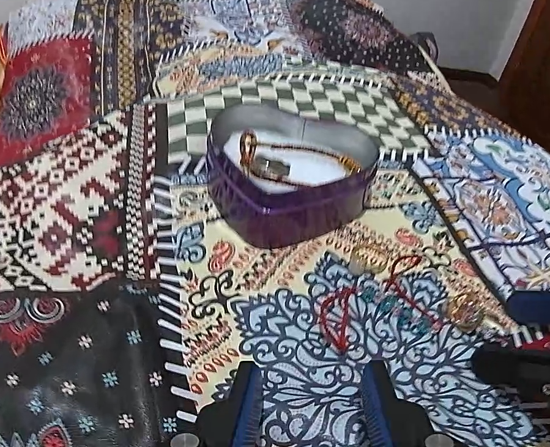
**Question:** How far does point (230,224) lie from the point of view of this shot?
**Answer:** 19.8cm

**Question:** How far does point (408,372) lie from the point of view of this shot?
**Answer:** 13.8cm

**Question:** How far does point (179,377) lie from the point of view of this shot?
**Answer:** 13.4cm

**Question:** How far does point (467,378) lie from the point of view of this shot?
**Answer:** 13.4cm

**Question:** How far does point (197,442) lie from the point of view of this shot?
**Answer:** 7.4cm

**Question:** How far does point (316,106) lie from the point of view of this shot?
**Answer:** 29.7cm

